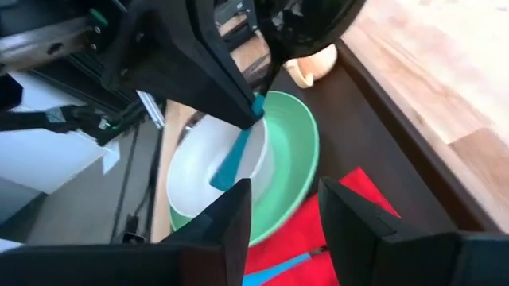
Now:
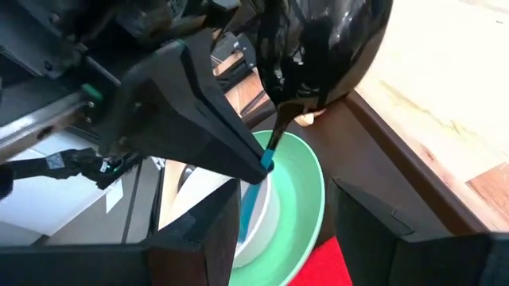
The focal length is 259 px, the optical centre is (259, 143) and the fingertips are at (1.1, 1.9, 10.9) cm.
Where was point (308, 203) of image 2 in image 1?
[302, 158]
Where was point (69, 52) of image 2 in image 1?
out of view
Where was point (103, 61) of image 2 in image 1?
out of view
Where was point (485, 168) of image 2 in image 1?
[467, 131]
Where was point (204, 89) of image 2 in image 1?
[205, 33]
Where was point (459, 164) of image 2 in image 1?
[445, 128]
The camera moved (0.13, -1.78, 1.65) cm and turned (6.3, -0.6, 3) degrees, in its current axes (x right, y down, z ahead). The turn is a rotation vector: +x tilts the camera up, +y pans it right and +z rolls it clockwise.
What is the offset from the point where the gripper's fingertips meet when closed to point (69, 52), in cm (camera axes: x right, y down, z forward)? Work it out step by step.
Same point in image 1: out of view, so can't triangulate
Estimated depth ~ 9.4 cm
Right of the camera = (x - centre x) * depth / focal length = (69 - 259) * 9.4 / 259 = -6.9 cm
Down from the camera = (y - centre y) * depth / focal length = (52 - 143) * 9.4 / 259 = -3.3 cm
From the fingertips = (right, down, depth) - fingertips = (-6.9, -3.3, 9.4) - (1.1, 1.9, 10.9) = (-8.0, -5.2, -1.5) cm
Between the fingers? no
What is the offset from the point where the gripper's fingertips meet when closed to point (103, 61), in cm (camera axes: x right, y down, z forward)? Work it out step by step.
Same point in image 1: out of view, so can't triangulate
Estimated depth ~ 9.4 cm
Right of the camera = (x - centre x) * depth / focal length = (103 - 259) * 9.4 / 259 = -5.7 cm
Down from the camera = (y - centre y) * depth / focal length = (61 - 143) * 9.4 / 259 = -3.0 cm
From the fingertips = (right, down, depth) - fingertips = (-5.7, -3.0, 9.4) - (1.1, 1.9, 10.9) = (-6.8, -4.9, -1.5) cm
Between the fingers? no
